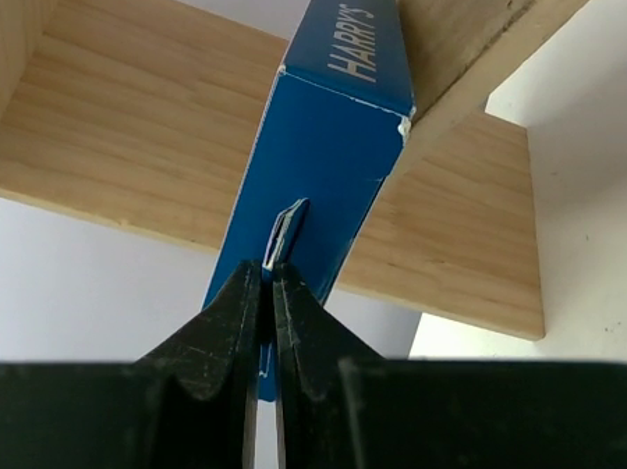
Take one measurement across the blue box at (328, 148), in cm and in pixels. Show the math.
Physical size ≈ 3.3 cm
Edges: (259, 126), (390, 169)
Apparent size = sqrt((390 - 259)^2 + (169 - 126)^2) = 138 px
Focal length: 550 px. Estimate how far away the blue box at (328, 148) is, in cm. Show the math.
Distance = focal length * physical size / apparent size = 550 * 3.3 / 138 = 13.2 cm
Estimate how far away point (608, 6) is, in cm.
44.3
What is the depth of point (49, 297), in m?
0.547
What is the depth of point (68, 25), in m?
0.395
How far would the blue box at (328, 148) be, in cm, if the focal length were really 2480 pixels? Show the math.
Distance = focal length * physical size / apparent size = 2480 * 3.3 / 138 = 59.3 cm
